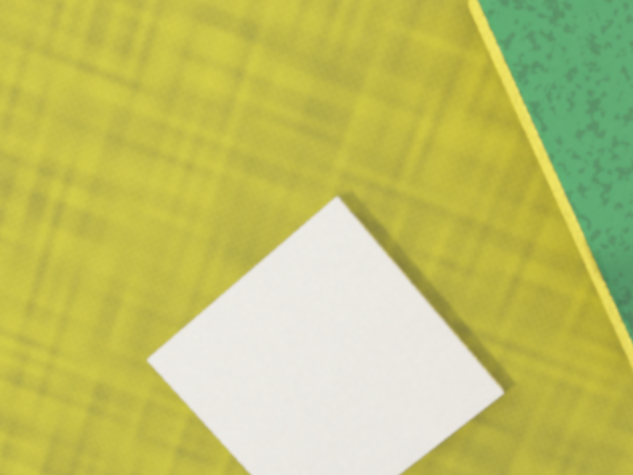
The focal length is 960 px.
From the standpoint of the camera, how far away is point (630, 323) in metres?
0.199

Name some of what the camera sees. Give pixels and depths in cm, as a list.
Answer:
- tile (325, 370): 23.9 cm

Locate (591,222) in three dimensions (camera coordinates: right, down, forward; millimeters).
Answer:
(57, -3, 197)

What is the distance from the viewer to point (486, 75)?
0.748ft

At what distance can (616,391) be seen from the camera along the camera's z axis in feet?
0.771

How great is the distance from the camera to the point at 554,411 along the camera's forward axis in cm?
23.8

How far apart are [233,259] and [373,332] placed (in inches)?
1.56

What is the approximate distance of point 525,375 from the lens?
9.34 inches

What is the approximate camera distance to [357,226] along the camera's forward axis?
0.233 m

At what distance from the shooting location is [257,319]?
0.239m

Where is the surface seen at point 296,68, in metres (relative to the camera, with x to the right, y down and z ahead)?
(-0.005, -0.040, 0.233)

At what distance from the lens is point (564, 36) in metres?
0.193
